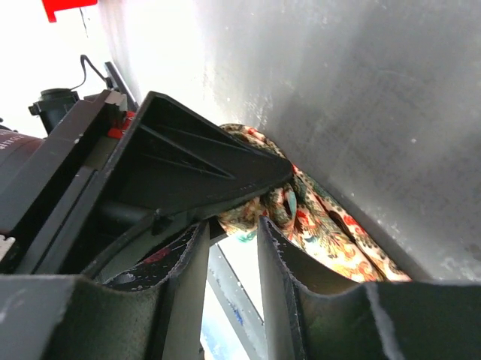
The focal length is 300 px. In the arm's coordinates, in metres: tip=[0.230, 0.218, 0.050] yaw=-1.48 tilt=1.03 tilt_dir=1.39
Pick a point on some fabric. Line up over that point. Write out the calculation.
Fabric: at (311, 219)
Going straight down, the gripper lands at: (233, 222)
Error right in the image ≈ 0.021 m
Error up in the image ≈ 0.002 m
Image right, in the arm's axes = (cos(yaw), sin(yaw)) = (cos(-1.48), sin(-1.48)) = (0.091, -0.996)
Image up, in the arm's axes = (-sin(yaw), cos(yaw)) = (0.996, 0.091)
Move = error right * image right + error up * image up = 0.021 * (0.091, -0.996) + 0.002 * (0.996, 0.091) = (0.004, -0.021) m
New position = tip + move = (0.230, 0.218) + (0.004, -0.021) = (0.234, 0.197) m
Length of the move = sqrt(0.004^2 + (-0.021)^2) = 0.021 m
Lined up before the move (within 0.02 m)? 0.021 >= 0.02, so no
